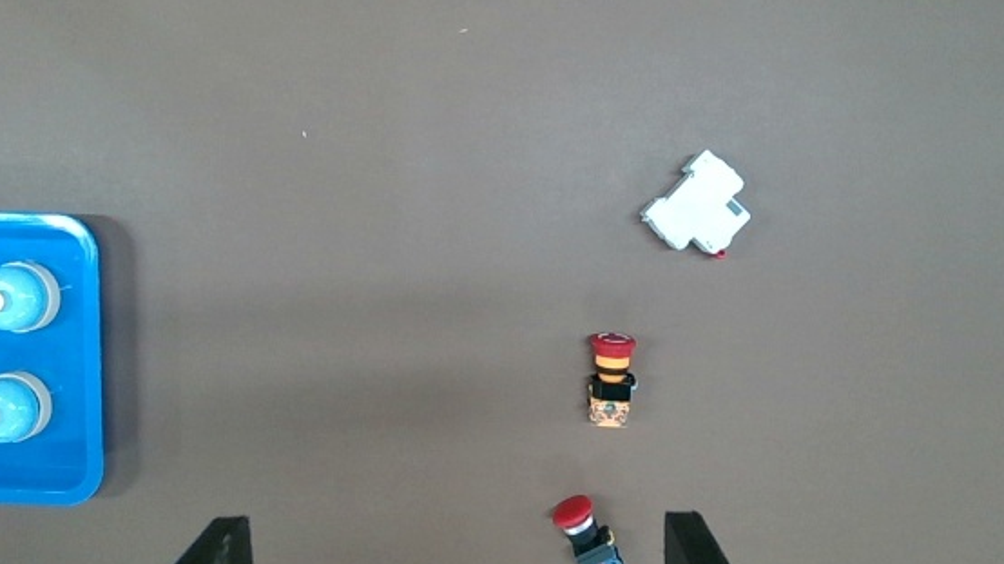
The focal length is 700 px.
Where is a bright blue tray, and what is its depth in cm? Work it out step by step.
Location: (55, 466)
Endpoints: (11, 214), (11, 501)
Span in the image = 501 - 214 = 287 px
Real span ~ 25.9 cm
Distance from the camera = focal length * real span / span in the image = 700 * 25.9 / 287 = 63.2 cm
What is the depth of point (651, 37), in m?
0.601
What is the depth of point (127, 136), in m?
0.630
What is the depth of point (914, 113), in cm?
59.5
